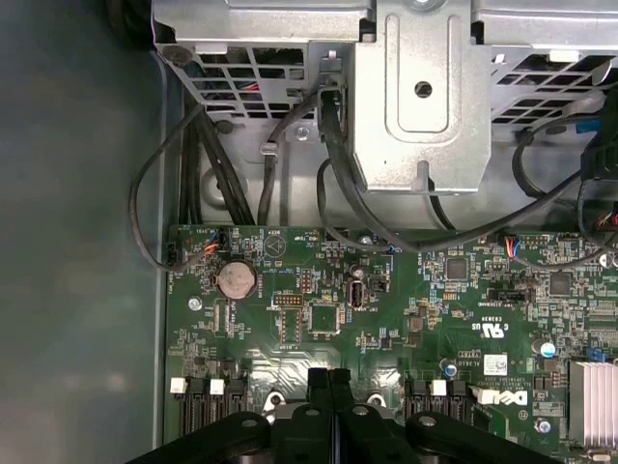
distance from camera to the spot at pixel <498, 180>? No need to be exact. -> Close to 23 centimeters.
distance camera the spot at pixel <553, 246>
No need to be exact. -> The camera is 21 centimeters from the spot at pixel <553, 246>.
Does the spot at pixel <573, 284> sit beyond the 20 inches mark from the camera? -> No.
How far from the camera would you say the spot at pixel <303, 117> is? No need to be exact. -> The depth is 22 centimeters.
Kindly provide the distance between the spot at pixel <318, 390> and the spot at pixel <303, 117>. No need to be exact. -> roughly 15 centimeters
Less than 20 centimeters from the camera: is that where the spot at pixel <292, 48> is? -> Yes.
